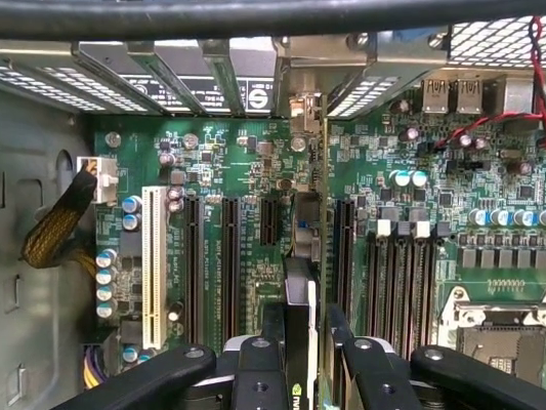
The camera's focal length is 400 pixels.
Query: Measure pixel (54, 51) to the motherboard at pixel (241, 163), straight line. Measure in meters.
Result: 0.122
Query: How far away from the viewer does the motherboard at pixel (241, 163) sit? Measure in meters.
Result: 0.220
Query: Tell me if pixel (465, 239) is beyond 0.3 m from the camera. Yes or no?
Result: No
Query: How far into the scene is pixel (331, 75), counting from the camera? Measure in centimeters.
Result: 12.7
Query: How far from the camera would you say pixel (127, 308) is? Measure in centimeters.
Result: 22.1
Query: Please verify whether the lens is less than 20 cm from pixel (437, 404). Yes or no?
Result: Yes
